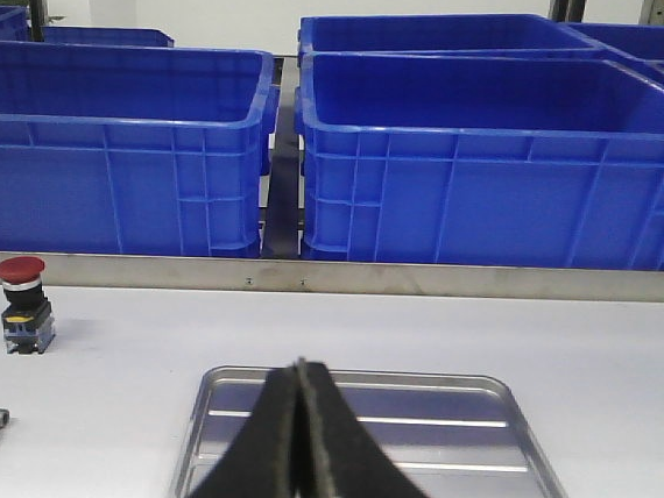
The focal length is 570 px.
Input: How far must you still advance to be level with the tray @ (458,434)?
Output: I'd say 23.2 centimeters.
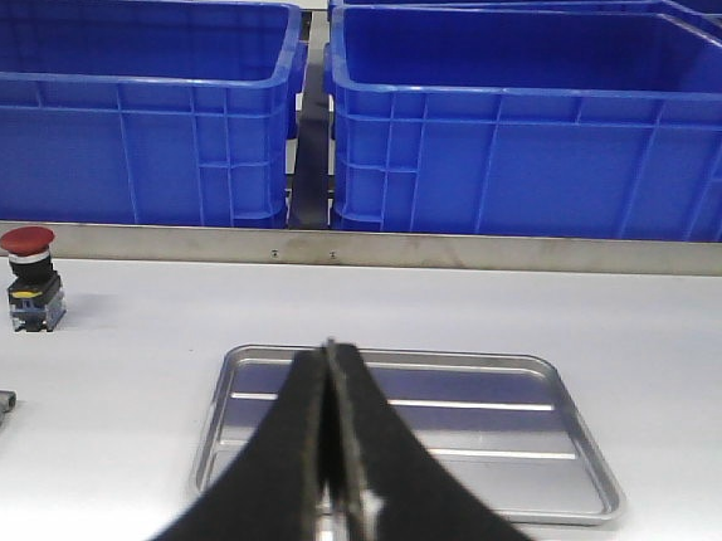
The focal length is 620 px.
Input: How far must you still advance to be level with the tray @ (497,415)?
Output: I'd say 23.5 centimeters.
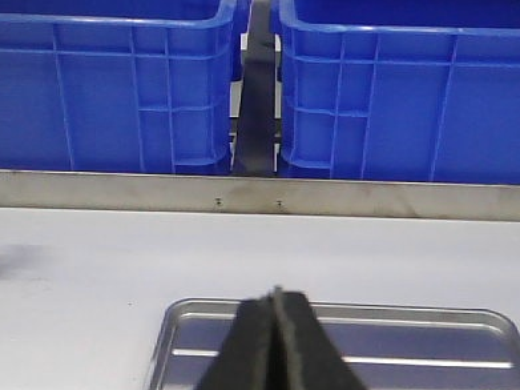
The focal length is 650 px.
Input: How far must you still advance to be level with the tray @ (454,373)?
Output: I'd say 23.5 centimeters.
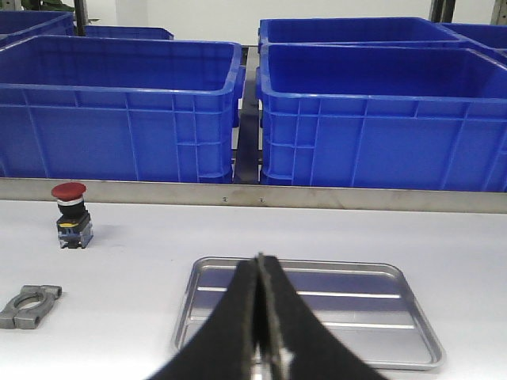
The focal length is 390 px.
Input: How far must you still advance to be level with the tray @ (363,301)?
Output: I'd say 23.5 centimeters.
